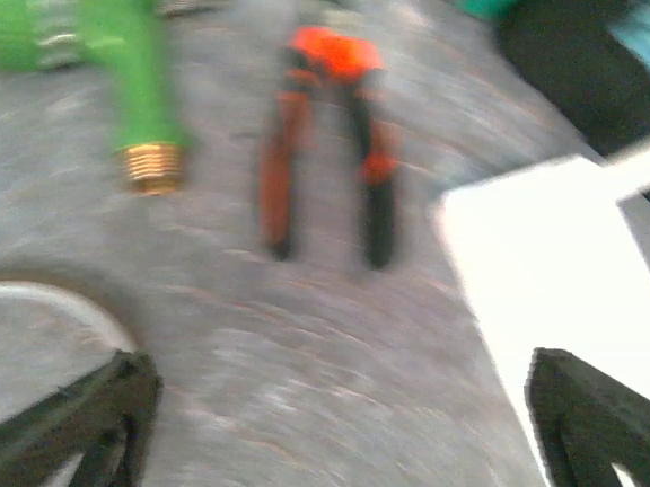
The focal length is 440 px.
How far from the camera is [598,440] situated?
0.246ft

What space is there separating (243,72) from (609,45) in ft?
0.67

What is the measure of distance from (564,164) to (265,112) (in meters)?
0.17

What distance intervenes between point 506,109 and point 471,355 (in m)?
0.15

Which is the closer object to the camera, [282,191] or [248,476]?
[248,476]

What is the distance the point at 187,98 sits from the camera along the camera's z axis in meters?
0.20

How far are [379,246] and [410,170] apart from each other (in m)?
0.05

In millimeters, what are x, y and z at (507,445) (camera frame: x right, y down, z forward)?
(83, 92, 197)

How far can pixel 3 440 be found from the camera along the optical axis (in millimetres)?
65

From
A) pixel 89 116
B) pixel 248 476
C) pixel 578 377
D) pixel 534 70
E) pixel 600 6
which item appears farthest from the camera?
pixel 534 70

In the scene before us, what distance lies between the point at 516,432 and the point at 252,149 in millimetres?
179

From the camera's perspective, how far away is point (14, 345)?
15.0cm

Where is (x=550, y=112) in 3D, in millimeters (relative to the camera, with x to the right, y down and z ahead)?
(148, -86, 280)

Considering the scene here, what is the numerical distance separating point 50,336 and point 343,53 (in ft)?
0.60

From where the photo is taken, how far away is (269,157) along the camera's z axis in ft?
0.67

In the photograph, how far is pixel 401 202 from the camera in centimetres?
21.9

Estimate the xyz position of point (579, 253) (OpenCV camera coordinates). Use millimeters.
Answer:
(136, 5, 229)

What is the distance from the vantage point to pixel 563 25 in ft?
0.81

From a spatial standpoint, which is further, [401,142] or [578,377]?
[401,142]

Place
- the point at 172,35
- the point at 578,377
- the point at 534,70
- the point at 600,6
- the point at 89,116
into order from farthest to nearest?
the point at 534,70 > the point at 600,6 > the point at 172,35 > the point at 89,116 > the point at 578,377

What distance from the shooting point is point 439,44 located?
26.5 centimetres

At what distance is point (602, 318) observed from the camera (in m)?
0.22

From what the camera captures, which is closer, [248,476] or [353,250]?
[248,476]
